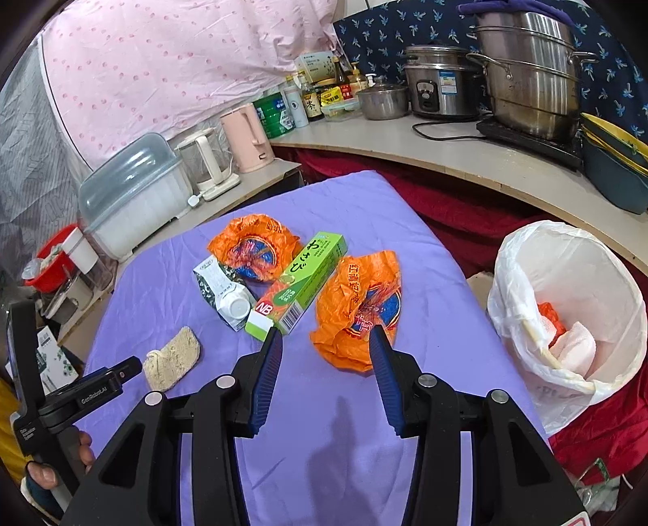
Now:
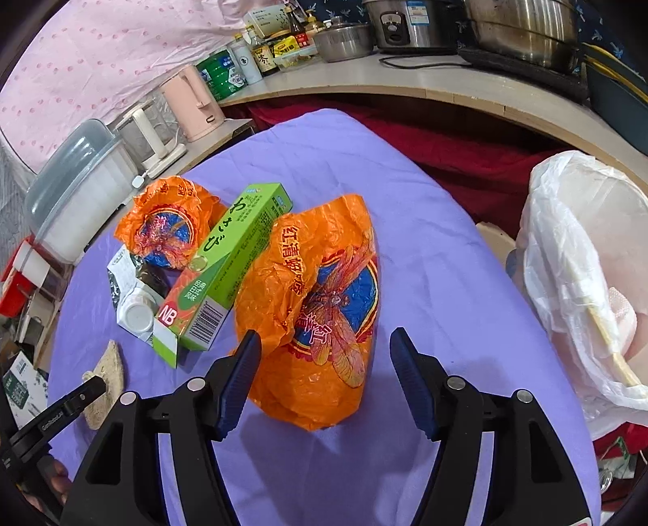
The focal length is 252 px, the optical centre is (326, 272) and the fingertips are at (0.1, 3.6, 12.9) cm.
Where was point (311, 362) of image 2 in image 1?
[360, 339]
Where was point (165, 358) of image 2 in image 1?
[256, 336]
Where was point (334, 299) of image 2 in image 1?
[375, 308]
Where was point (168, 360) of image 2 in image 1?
[259, 337]
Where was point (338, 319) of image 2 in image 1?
[376, 319]
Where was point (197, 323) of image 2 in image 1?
[287, 315]
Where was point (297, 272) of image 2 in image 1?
[356, 290]
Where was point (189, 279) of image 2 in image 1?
[281, 288]
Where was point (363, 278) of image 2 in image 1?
[392, 299]
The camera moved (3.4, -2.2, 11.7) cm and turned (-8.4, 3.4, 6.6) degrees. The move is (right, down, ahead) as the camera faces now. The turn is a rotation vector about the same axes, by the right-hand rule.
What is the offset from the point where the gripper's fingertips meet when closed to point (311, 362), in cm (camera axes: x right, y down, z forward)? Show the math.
Match in image 1: (360, 339)
Lens distortion: small
Corrected for the turn = (360, 339) rotated by (8.4, -3.4, -6.6) degrees = (349, 297)
Disparity in y = 297 − 362 = -65 px
Pixels from centre = 297 − 272 = 25 px
Depth = (focal length × move down − pixels from centre × move ahead) / disparity = (252 × (-2.2) − 25 × 11.7) / (-65) = (-554.4 − 292.5) / (-65) = -846.9 / (-65) = 13.0 cm
Right of the camera ≈ -0.8 cm
Down from the camera ≈ 4.9 cm
From the fingertips = (right, down, depth) − fingertips = (-0.8, 4.9, 13.0) − (0.1, 3.6, 12.9) = (-0.9, 1.3, 0.1) cm
Between the fingers? maybe
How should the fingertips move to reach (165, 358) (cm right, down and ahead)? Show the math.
Match in image 1: (256, 336)
Lens distortion: too large to triangulate
Depth by eye ≈ 15.0 cm
Right of the camera ≈ -11.8 cm
Down from the camera ≈ 6.4 cm
From the fingertips = (right, down, depth) − fingertips = (-11.8, 6.4, 15.0) − (0.1, 3.6, 12.9) = (-11.9, 2.8, 2.1) cm
Between the fingers? no
